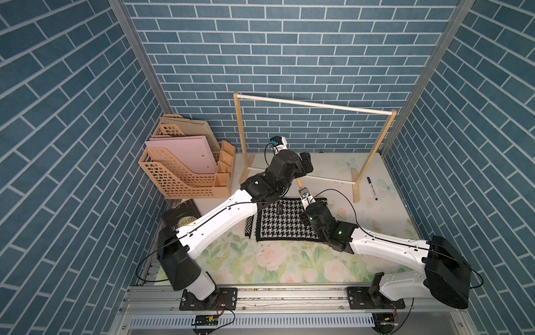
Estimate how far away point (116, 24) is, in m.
0.719
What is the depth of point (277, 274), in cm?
81.4
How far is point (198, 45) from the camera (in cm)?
82.0
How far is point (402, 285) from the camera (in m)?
0.563
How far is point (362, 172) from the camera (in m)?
0.993
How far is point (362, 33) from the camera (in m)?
0.787
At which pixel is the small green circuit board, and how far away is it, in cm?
(200, 319), 73.3 cm
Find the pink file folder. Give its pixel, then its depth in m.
(193, 154), 0.929 m
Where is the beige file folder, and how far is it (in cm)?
(192, 127), 96.6 cm
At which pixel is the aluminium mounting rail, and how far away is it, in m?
(285, 310), 0.740 m
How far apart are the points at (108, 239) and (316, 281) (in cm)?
75.2
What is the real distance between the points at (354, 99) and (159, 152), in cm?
93.5
